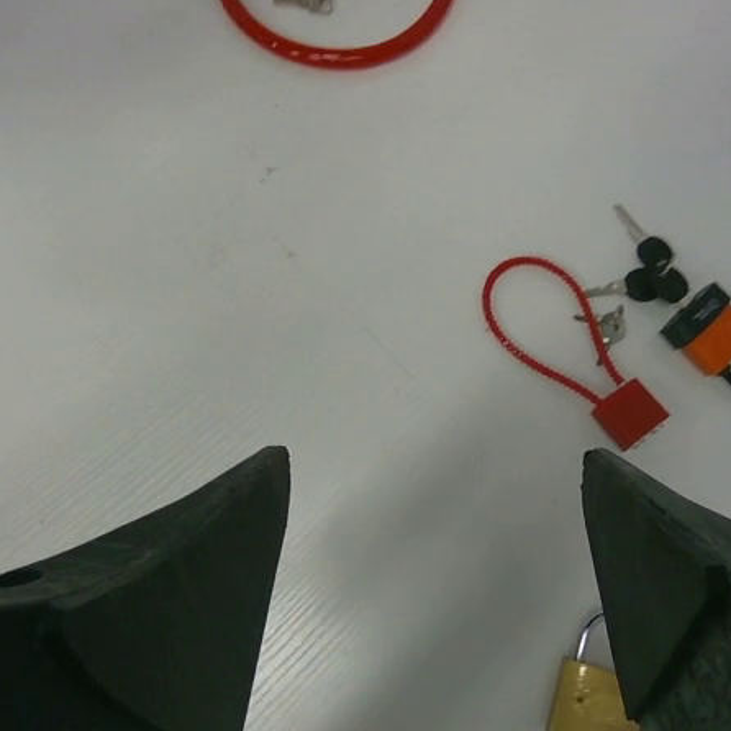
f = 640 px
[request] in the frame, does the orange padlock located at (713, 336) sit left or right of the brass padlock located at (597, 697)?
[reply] Right.
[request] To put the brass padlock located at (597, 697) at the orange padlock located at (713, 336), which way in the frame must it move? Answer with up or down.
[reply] Up.
